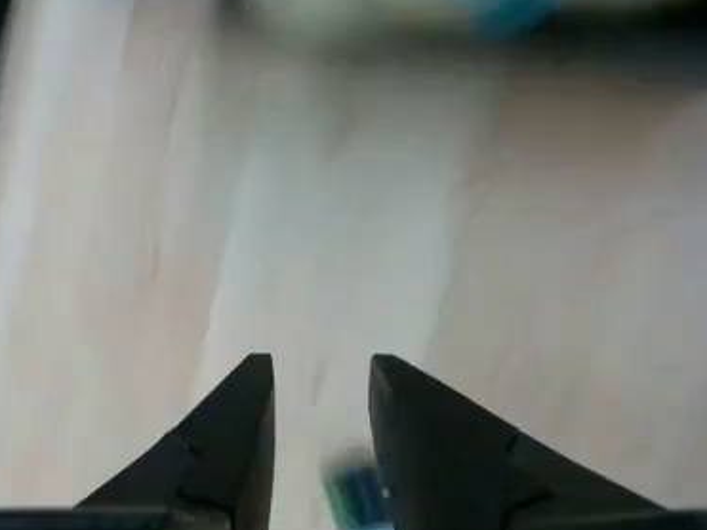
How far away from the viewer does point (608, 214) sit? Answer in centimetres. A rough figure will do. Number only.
20
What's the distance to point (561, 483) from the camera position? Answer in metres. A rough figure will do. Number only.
0.07
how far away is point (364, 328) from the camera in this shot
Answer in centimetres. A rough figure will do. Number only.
23
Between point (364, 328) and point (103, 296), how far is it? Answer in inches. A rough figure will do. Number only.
6
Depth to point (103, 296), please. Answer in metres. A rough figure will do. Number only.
0.30
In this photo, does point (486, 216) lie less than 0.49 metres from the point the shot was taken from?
yes
